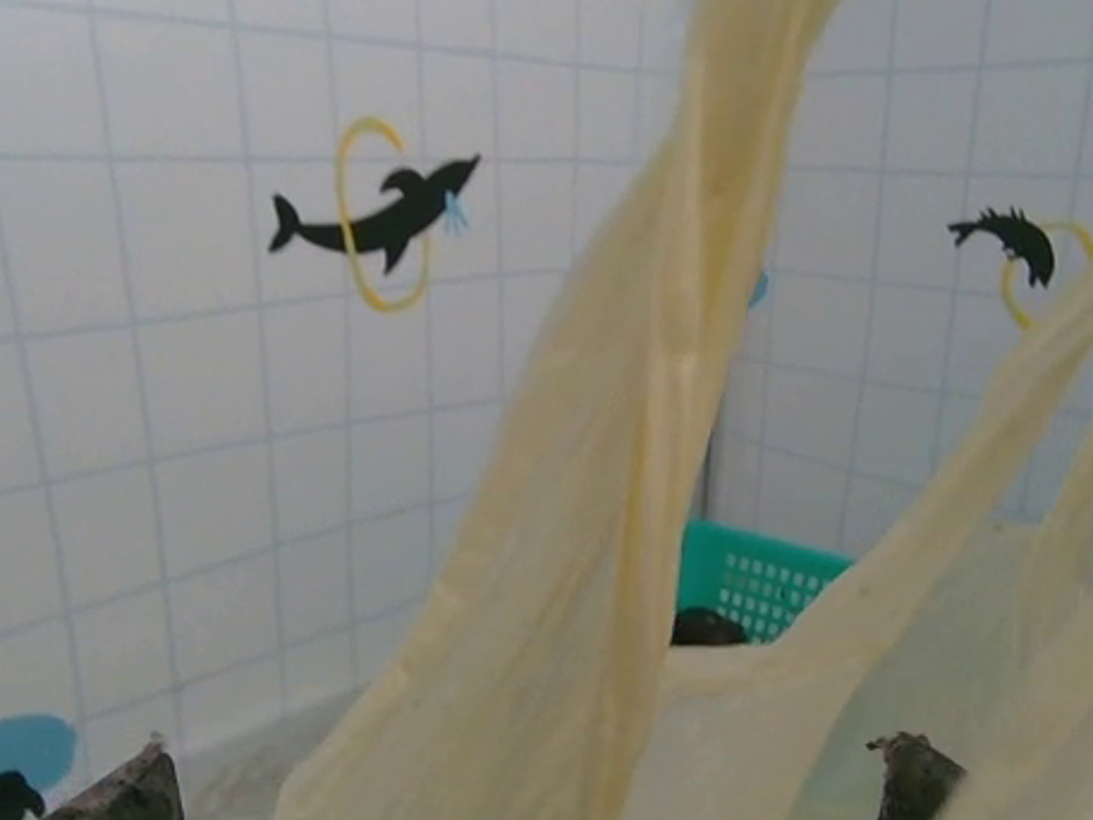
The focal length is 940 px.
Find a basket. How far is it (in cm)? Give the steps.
Position in the image: (754, 579)
Edges: (747, 629), (769, 539)
Size in pixels = √((769 − 747)² + (629 − 539)²) = 93 px
Physical size ≈ 7.0 cm
Depth = focal length × physical size ÷ size in pixels = 940 × 7.0 ÷ 93 = 70.8 cm
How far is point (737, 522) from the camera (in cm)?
92.0
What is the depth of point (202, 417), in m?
0.586
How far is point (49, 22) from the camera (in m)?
0.479
